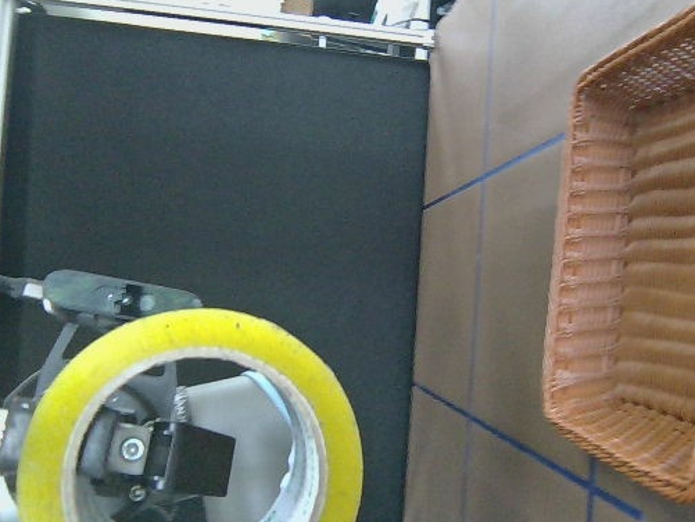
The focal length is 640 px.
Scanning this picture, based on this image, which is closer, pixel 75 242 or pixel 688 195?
pixel 688 195

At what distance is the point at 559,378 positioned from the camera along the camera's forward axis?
2.081ft

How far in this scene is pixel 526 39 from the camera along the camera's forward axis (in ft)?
3.089

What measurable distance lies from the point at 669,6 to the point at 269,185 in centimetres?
102.2

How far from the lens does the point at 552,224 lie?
0.808 m

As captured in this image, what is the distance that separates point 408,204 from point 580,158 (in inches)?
35.33

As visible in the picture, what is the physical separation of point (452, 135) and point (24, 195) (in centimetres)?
93.9

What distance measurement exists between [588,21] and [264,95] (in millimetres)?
900

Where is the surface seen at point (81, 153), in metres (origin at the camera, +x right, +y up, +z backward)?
(-0.593, 0.239, -1.456)

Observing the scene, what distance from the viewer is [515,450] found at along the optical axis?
2.840 feet

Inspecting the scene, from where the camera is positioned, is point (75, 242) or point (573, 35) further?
point (75, 242)

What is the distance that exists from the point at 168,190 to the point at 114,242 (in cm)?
16.6

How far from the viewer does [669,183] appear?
1.840ft

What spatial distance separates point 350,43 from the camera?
61.27 inches

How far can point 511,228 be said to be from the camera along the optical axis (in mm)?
947

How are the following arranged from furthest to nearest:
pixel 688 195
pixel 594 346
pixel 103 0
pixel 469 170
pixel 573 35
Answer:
pixel 103 0 > pixel 469 170 > pixel 573 35 > pixel 594 346 > pixel 688 195

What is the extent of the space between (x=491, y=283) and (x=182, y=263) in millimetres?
758

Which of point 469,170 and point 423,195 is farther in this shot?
point 423,195

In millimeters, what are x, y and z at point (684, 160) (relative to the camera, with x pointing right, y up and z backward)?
(287, 86, -542)

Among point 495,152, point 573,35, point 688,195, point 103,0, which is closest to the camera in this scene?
point 688,195

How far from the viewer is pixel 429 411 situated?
1.319 m

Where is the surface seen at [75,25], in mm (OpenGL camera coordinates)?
(-609, 527, -1474)

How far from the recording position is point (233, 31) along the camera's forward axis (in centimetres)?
151.8
